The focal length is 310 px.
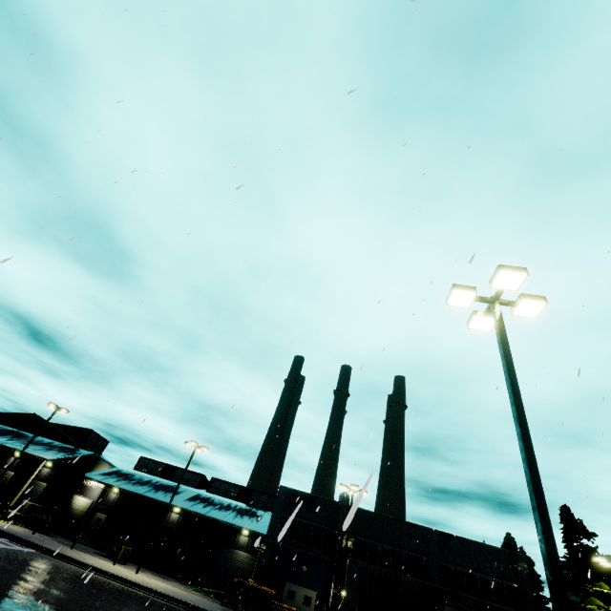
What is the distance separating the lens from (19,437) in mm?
37906

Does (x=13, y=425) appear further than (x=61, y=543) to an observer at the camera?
Yes

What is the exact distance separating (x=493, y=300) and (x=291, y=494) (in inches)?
1323

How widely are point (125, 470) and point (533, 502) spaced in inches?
2016

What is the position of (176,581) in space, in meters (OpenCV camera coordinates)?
(-12.19, 26.04, 28.78)

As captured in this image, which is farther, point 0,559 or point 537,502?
point 0,559

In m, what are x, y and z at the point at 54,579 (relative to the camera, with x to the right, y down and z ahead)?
(-12.36, 13.54, 15.07)

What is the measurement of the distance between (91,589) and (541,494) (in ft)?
70.4

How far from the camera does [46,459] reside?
32594 mm

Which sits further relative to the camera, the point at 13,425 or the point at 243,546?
the point at 13,425

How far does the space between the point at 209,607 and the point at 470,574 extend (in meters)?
24.4

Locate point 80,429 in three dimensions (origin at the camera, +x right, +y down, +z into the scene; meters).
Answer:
(-30.52, 16.78, 41.47)

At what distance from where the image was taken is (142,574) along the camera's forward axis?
26203mm

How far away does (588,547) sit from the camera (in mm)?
25438

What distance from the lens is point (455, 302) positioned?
356 inches

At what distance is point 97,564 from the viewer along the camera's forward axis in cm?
2183

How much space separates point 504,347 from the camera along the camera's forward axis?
761 cm

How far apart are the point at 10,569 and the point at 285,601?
23683 mm

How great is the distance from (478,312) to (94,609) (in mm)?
18901

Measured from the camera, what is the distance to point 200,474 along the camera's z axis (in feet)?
147

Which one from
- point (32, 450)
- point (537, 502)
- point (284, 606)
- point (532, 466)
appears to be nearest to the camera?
point (537, 502)

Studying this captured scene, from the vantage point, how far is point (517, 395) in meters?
6.75

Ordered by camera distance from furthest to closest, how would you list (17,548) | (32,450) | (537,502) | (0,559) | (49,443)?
(49,443)
(32,450)
(17,548)
(0,559)
(537,502)
